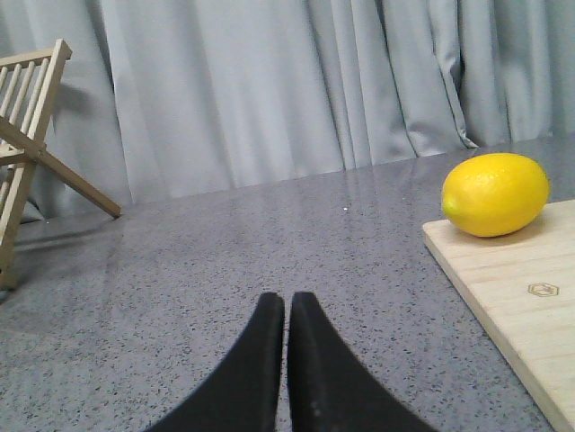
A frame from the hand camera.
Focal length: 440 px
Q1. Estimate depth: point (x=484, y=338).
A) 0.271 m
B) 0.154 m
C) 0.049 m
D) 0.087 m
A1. A

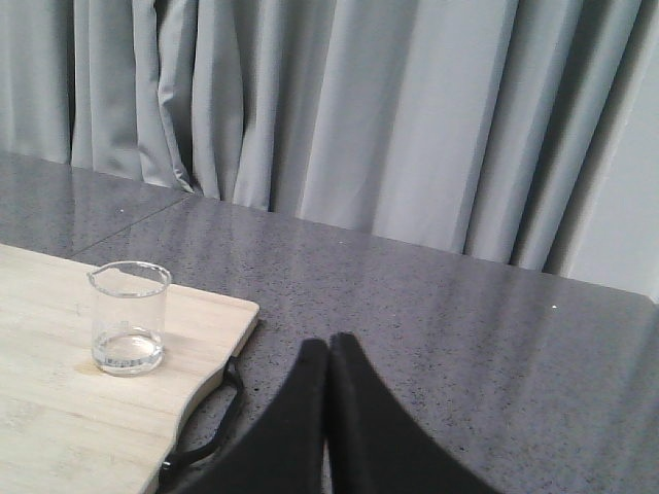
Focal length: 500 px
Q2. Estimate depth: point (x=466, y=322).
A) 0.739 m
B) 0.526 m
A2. B

